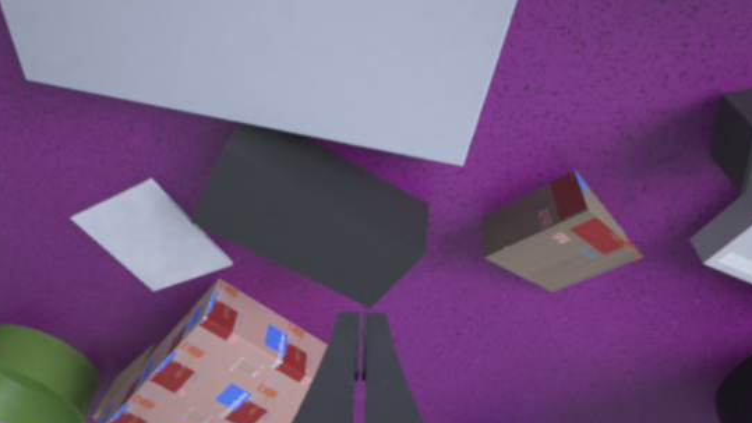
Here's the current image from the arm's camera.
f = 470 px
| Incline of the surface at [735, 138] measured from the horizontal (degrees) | 90 |
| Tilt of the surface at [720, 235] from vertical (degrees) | 0 |
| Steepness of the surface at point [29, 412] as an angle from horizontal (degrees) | 78 |
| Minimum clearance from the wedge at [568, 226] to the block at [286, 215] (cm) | 3.0 |
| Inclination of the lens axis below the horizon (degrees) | 48 |
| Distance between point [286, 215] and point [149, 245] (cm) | 13.9 |
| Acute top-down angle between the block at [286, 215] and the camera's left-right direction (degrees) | 30 |
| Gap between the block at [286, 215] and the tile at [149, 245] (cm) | 4.0 |
